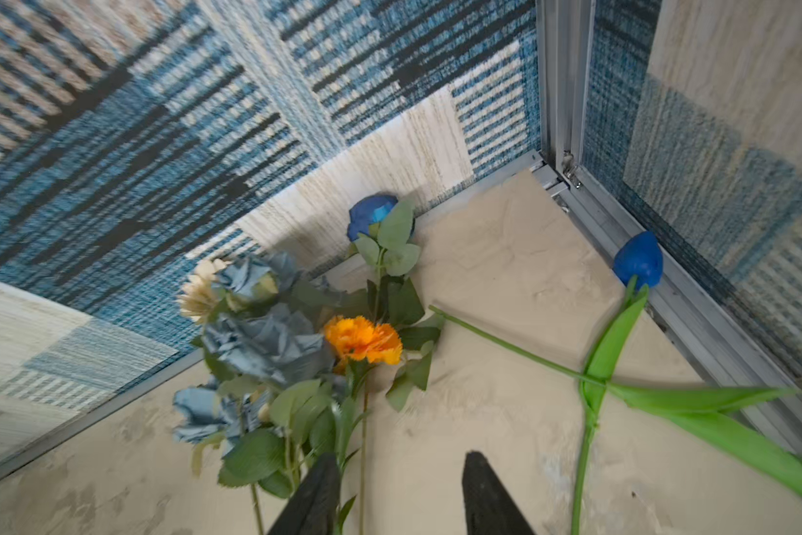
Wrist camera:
Prompt: What side-to-side motion aligns the claw with the green stem seen at (569, 372)? Use mm. A rough figure will do. Reply in plain English.
Response: 133 mm right to line up with the green stem seen at (569, 372).

Prompt: Estimate the straight-line distance from the gripper tips to the long leaf seen at (712, 427). Use mm. A rough figure will do. Tell me briefly.
Response: Something like 240 mm.

Prompt: Would moving the gripper 300 mm in its pointing direction leave it still before the green stem seen at (569, 372)?
Response: no

Prompt: Quick one: lateral offset from the jaws to the orange bloom? Use mm. A rough figure will do. Tell me briefly.
Response: Roughly 33 mm left.

Prompt: Distance the end effector must still advance to come level with the blue tulip seen at (637, 258)? Use mm. A rough figure will do. Tell me briefly.
Response: Approx. 188 mm.

